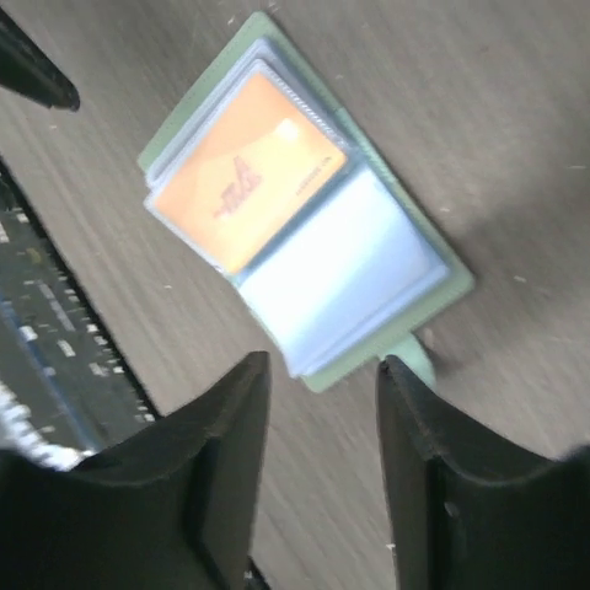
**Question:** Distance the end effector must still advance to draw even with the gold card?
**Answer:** approximately 12.5 centimetres

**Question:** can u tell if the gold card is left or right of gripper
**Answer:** left

